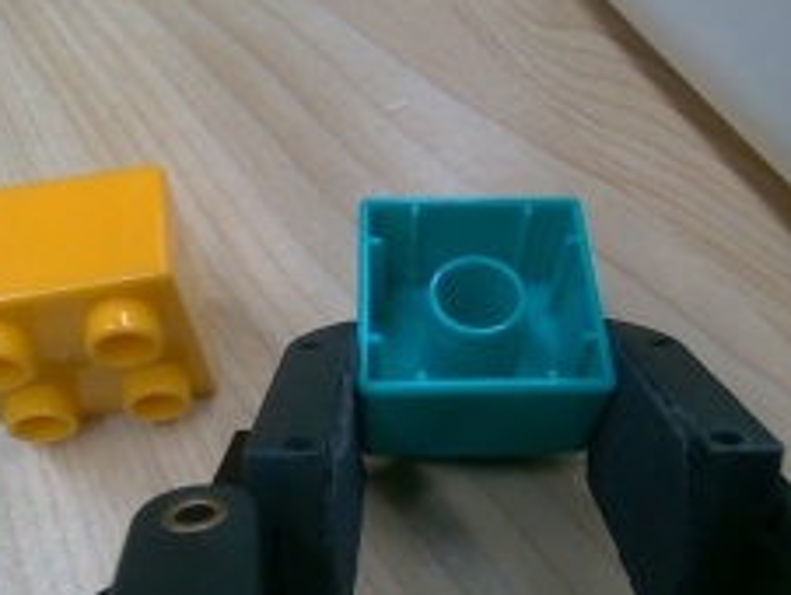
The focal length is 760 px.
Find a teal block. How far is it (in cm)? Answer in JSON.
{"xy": [484, 355], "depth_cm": 8.9}
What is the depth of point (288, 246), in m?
0.134
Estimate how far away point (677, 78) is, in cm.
16.1
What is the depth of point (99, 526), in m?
0.106
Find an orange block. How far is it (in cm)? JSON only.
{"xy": [43, 288], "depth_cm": 9.1}
